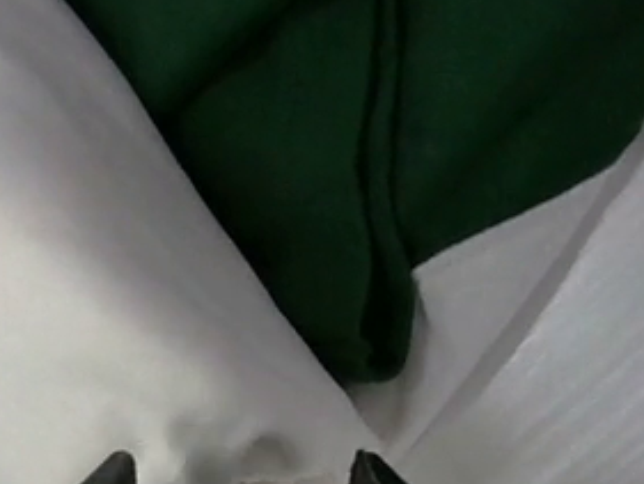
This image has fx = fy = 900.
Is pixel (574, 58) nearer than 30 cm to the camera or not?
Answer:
yep
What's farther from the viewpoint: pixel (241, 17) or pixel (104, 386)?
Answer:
pixel (241, 17)
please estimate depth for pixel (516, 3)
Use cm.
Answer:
19.7 cm
